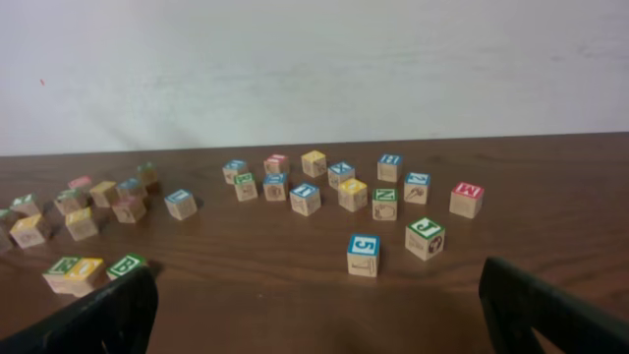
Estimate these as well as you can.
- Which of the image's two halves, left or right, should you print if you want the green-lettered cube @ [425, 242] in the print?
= right
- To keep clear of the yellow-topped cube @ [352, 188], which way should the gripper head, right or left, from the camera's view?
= left
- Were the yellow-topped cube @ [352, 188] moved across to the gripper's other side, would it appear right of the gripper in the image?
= no
